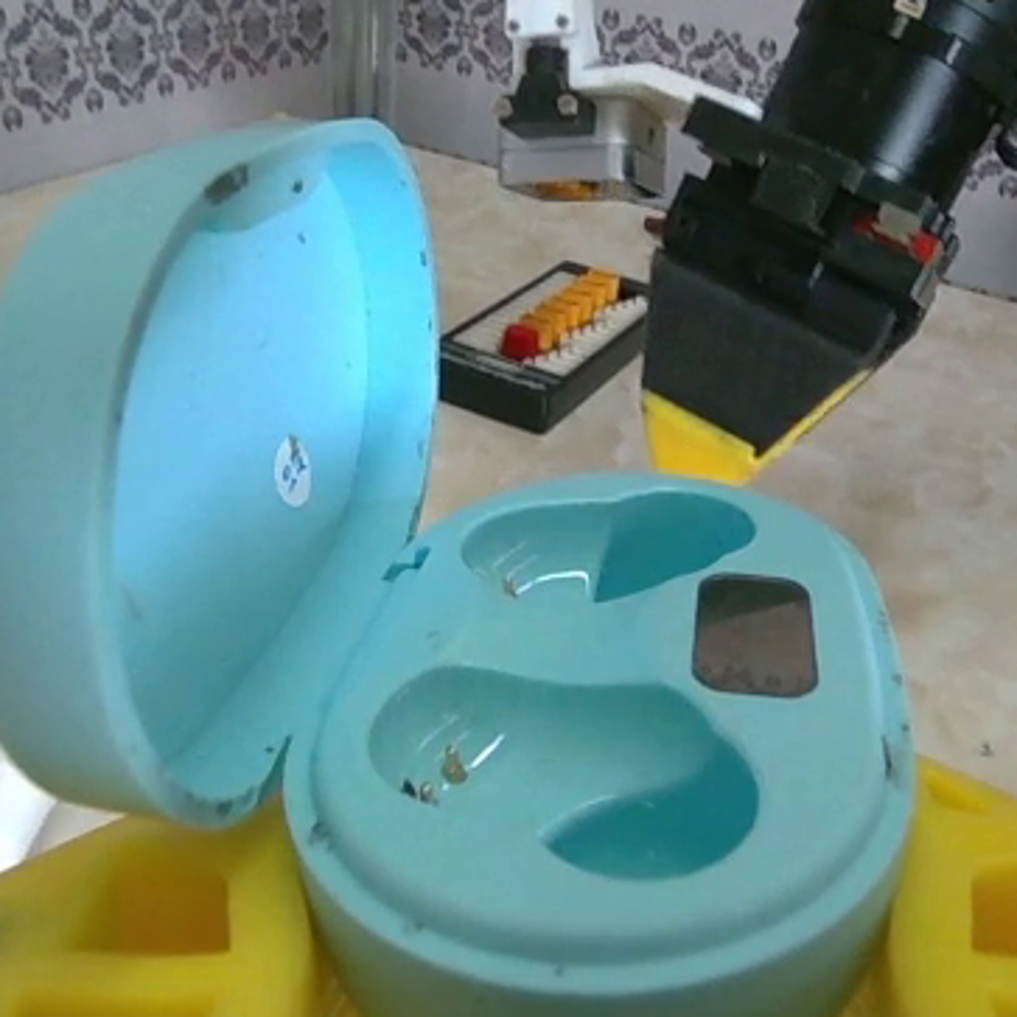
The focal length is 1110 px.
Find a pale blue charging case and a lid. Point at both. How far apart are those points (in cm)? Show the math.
Pale blue charging case: at (575, 735), depth ≈ 7.4 cm
Lid: at (191, 472), depth ≈ 7.3 cm
Gap in the image plane ≈ 3.1 cm
Depth gap = 7.4 − 7.3 = 0.1 cm
Straight-line distance = √(gap in the image plane² + depth gap²) = √(3.1² + 0.1²) = 3.1 cm
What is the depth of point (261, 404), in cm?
8.3
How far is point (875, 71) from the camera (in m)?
0.264
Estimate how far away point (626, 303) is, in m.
0.552
